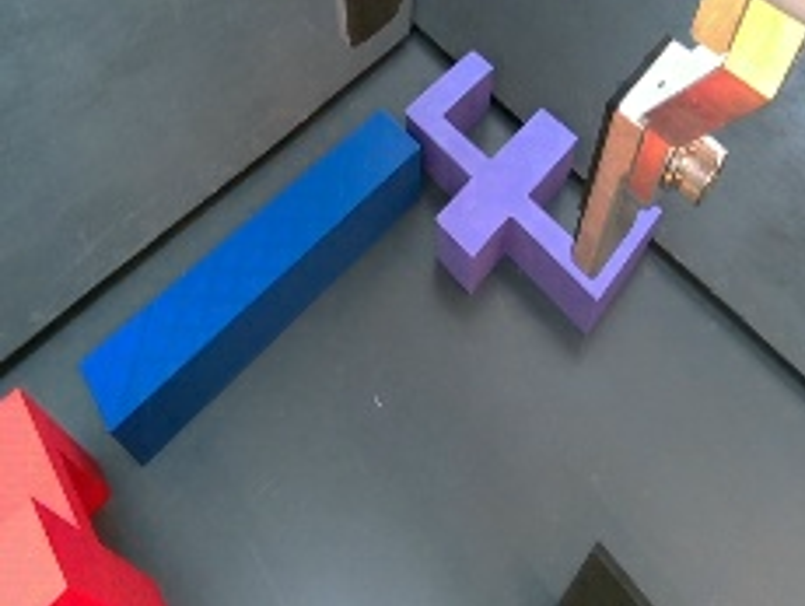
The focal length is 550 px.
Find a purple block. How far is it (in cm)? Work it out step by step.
Location: (495, 211)
Edge pixels: (407, 111), (611, 292)
Size in pixels = √((611 − 407)² + (292 − 111)²) = 273 px
Actual size ≈ 15.5 cm
Depth = focal length × actual size / size in pixels = 550 × 15.5 / 273 = 31.2 cm
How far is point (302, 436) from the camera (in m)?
0.29
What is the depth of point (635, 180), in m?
0.13
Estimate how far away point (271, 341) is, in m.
0.32
